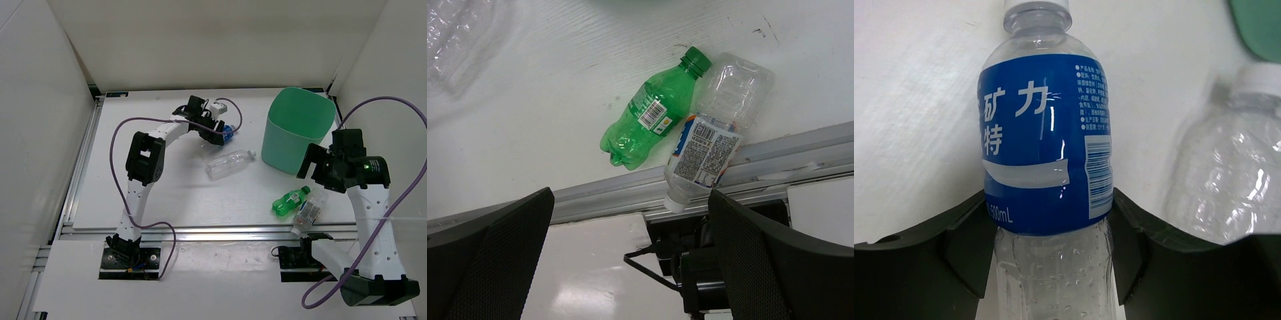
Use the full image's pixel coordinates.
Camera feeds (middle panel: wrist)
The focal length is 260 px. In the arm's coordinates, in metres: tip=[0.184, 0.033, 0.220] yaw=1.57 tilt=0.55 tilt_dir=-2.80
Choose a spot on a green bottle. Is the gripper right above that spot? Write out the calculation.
Green bottle: at (644, 123)
Where the gripper would land: (664, 129)
Error right in the image ≈ -0.022 m
Error up in the image ≈ 0.007 m
Image right, in the arm's axes = (cos(yaw), sin(yaw)) = (cos(1.57), sin(1.57)) = (0.001, 1.000)
Image up, in the arm's axes = (-sin(yaw), cos(yaw)) = (-1.000, 0.001)
Move = error right · image right + error up · image up = -0.022 · (0.001, 1.000) + 0.007 · (-1.000, 0.001) = (-0.007, -0.022) m
Target = tip + move = (0.184, 0.033) + (-0.007, -0.022) = (0.177, 0.011) m
Distance to move = √((-0.007)² + (-0.022)²) = 0.023 m
Lined up (within 0.02 m)? 0.023 ≥ 0.02, so no
